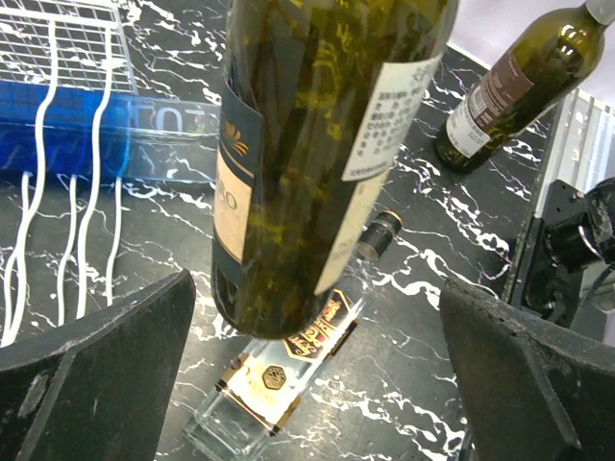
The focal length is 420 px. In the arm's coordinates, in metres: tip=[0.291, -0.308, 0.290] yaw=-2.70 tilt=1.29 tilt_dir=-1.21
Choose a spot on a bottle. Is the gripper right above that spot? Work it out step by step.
Bottle: pixel (553, 57)
Spot straight below the gripper: (273, 327)
Gap right in the picture ≈ 0.241 m
Gap up in the picture ≈ 0.252 m
Picture right, in the arm's axes = (cos(yaw), sin(yaw)) = (cos(-2.70), sin(-2.70)) = (-0.904, -0.427)
Picture up, in the arm's axes = (-sin(yaw), cos(yaw)) = (0.427, -0.904)
Move = gap right × picture right + gap up × picture up = 0.241 × (-0.904, -0.427) + 0.252 × (0.427, -0.904) = (-0.110, -0.331) m
Goal = tip + move = (0.291, -0.308) + (-0.110, -0.331) = (0.181, -0.639) m
Distance to move = √((-0.110)² + (-0.331)²) = 0.349 m
Lined up (within 0.02 m)? 0.349 ≥ 0.02, so no
